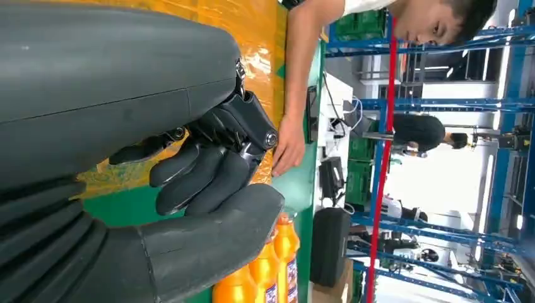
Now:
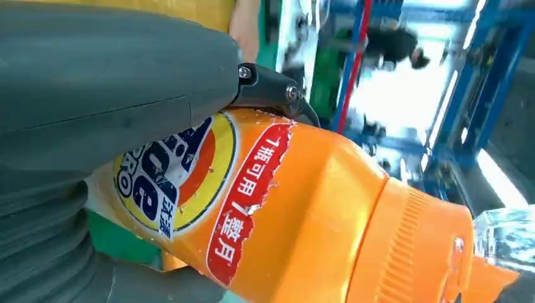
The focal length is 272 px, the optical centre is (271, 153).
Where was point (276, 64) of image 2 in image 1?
[316, 160]
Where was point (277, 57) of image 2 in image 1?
[317, 154]
